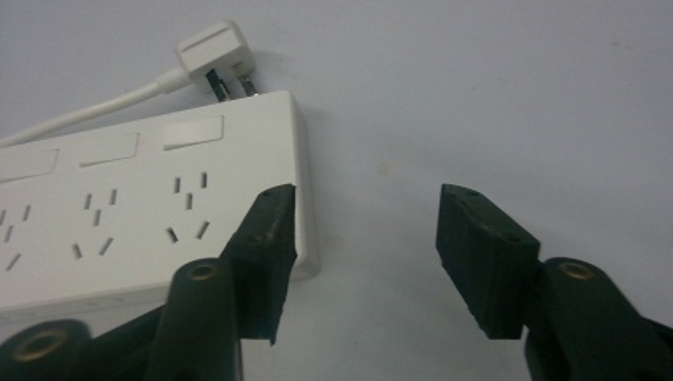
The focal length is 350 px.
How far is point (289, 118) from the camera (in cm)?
15.8
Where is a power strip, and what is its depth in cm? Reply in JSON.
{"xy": [127, 196], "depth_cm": 15.4}
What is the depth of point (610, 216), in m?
0.143
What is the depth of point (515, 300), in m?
0.073
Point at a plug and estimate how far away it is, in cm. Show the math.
Position in the image: (213, 51)
Edge pixels: (185, 72), (244, 43)
Apparent size = √((244 - 185)² + (72 - 43)²) = 66 px
Actual size ≈ 3.4 cm
Distance = focal length × actual size / apparent size = 350 × 3.4 / 66 = 18.0 cm
